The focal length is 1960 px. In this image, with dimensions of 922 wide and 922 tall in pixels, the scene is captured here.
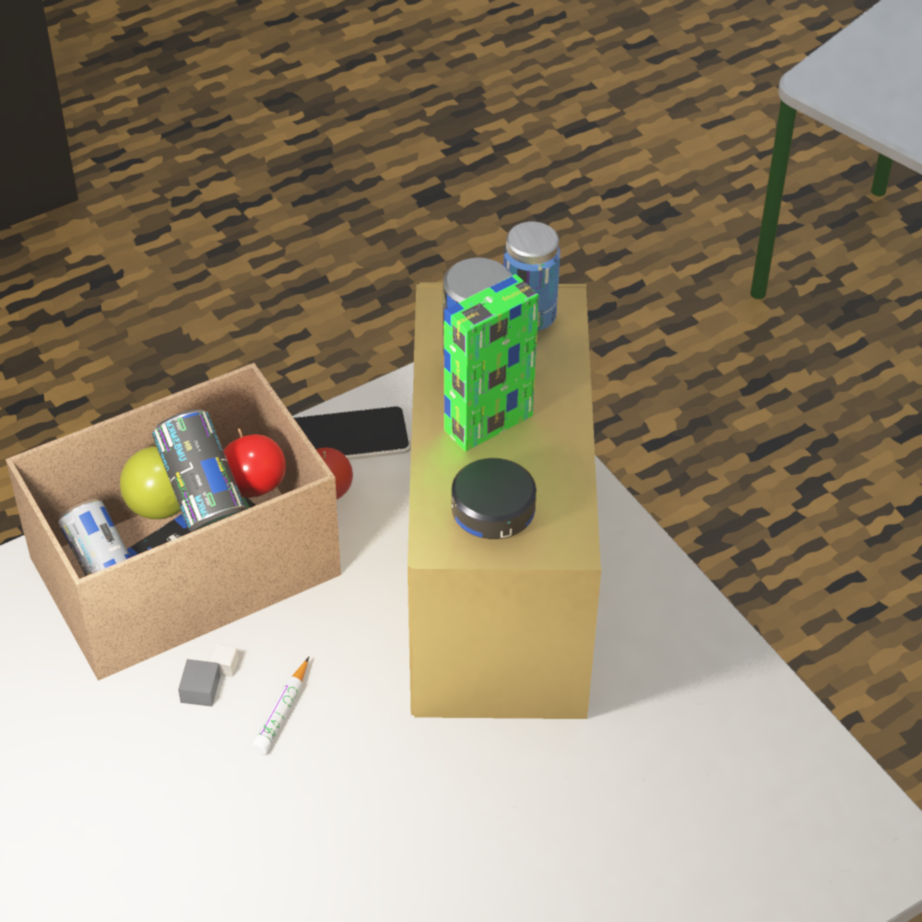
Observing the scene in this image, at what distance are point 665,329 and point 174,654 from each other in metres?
1.499

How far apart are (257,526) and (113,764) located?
11.55 inches

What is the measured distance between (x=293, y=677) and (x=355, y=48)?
2131 mm

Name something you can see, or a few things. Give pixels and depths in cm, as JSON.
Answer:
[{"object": "box", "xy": [490, 361], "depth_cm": 196.1}, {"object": "phone", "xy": [359, 431], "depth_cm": 239.1}]

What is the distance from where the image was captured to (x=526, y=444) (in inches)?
80.43

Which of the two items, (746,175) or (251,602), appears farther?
(746,175)

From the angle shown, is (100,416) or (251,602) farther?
(100,416)

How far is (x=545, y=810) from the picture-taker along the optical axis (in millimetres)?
2045

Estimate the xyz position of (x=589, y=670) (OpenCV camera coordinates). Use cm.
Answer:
(13.5, 22.0, 205.6)

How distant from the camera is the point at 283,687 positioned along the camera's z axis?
2.131 m

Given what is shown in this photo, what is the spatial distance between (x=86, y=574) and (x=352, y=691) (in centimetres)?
31.7

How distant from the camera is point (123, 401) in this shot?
3315mm

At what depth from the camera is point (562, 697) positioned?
209.2 centimetres

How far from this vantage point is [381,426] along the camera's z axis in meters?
2.398

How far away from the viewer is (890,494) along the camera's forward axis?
318.7cm

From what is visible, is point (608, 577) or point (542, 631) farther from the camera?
point (608, 577)

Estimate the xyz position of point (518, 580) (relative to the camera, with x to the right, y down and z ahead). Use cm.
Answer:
(5.7, 11.8, 194.4)

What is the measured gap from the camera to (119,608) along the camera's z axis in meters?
2.087
